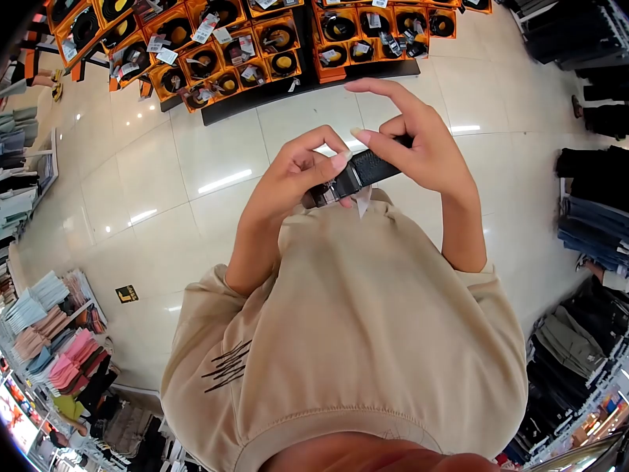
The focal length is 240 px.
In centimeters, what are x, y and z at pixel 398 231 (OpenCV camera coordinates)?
(16.5, -1.0, 46.2)

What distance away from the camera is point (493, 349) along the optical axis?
0.679 ft

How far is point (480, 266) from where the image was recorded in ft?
1.01

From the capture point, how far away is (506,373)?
0.18m

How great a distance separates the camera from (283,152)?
243 millimetres

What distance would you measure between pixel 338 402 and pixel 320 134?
250mm

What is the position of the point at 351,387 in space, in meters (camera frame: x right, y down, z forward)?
(0.031, 0.133, 0.181)

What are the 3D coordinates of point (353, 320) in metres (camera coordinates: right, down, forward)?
(0.042, 0.092, 0.251)

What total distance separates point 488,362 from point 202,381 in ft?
1.02

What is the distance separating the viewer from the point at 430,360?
0.20 metres

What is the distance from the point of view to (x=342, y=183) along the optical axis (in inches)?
10.37

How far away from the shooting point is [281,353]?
0.689 feet

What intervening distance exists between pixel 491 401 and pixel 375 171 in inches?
11.08

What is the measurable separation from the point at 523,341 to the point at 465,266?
5.86 inches

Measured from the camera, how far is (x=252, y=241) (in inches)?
11.33

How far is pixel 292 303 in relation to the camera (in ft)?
0.87

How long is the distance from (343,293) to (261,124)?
51.03 inches
